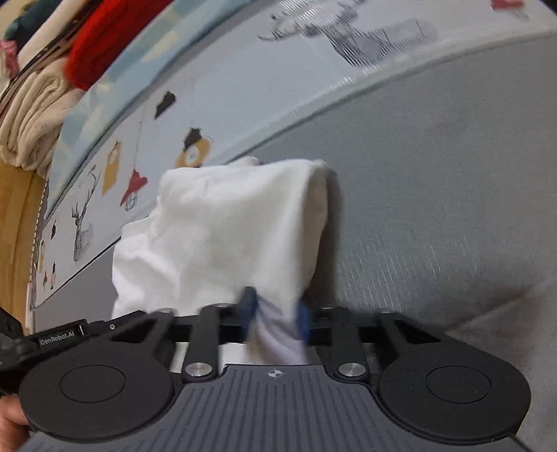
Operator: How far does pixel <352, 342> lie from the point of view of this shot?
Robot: 7.1 cm
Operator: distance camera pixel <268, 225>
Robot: 15.6 cm
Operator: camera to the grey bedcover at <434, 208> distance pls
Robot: 15.2 cm
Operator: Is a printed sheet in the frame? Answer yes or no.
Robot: yes
